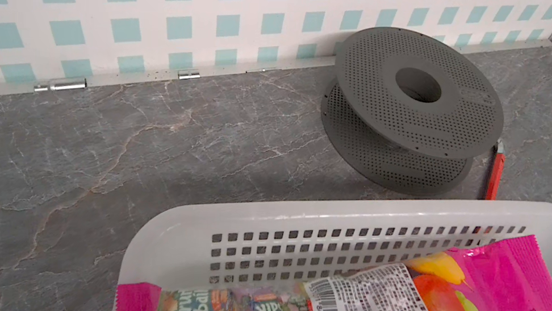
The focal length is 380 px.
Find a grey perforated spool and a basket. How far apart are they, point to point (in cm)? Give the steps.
Grey perforated spool: pixel (412, 86), depth ≈ 46.2 cm
Basket: pixel (218, 244), depth ≈ 25.5 cm
Difference across the image ≈ 22.8 cm
Depth difference = 46.2 - 25.5 = 20.7 cm
Total distance = √(difference across the image² + depth difference²) = √(22.8² + 20.7²) = 30.8 cm
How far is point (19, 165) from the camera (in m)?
0.355
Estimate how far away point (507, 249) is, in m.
0.268
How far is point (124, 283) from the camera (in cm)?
21.1
